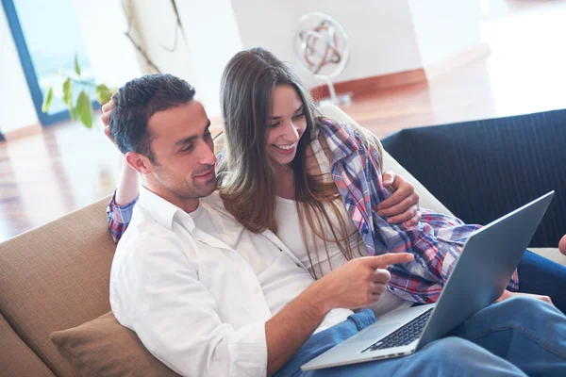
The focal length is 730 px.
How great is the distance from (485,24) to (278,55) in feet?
9.06

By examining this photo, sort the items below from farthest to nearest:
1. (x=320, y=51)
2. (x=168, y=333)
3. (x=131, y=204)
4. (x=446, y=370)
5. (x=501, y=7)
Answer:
(x=501, y=7)
(x=320, y=51)
(x=131, y=204)
(x=168, y=333)
(x=446, y=370)

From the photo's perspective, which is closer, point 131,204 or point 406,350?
point 406,350

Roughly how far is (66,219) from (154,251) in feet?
1.36

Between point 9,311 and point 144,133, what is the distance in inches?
20.0

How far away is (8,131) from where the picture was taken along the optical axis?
8.84 m

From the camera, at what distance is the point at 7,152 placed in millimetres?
7926

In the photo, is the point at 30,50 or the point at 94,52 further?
the point at 30,50

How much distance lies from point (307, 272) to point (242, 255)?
0.17 m

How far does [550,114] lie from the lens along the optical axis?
7.38 feet

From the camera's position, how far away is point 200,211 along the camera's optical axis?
5.82 ft

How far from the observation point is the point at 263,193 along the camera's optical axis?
5.94 ft

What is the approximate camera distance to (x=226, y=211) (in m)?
1.82

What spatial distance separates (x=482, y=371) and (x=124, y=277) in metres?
0.77

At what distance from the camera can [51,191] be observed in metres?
5.45

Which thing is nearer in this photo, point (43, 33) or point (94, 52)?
point (94, 52)

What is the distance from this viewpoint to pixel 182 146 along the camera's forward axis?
166 cm

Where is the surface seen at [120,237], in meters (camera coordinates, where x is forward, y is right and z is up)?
(1.88, -0.42, -0.13)

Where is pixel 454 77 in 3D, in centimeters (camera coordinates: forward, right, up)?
(535, 125, 81)

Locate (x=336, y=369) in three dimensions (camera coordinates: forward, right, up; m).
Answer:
(1.38, 0.10, -0.34)

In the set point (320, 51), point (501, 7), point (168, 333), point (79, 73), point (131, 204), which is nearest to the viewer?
point (168, 333)

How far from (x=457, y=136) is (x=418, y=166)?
0.20 metres

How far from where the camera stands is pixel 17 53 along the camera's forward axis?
9.13 metres
